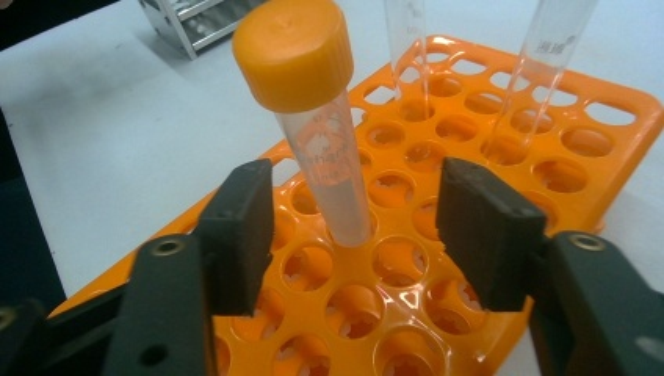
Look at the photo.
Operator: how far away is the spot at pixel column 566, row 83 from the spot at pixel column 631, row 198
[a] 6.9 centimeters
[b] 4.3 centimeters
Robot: [a] 6.9 centimeters
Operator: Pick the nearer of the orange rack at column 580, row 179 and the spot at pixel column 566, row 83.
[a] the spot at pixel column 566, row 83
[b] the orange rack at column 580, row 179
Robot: [b] the orange rack at column 580, row 179
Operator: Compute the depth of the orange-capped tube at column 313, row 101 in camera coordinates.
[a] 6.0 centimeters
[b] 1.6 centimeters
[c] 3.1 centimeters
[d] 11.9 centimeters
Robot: [a] 6.0 centimeters
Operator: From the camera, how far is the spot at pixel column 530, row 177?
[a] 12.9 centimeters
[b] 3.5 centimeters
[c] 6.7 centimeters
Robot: [a] 12.9 centimeters
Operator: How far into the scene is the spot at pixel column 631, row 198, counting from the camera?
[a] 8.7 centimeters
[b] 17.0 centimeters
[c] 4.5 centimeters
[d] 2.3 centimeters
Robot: [b] 17.0 centimeters
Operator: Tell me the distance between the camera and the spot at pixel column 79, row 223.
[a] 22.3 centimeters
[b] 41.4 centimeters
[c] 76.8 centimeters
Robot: [a] 22.3 centimeters
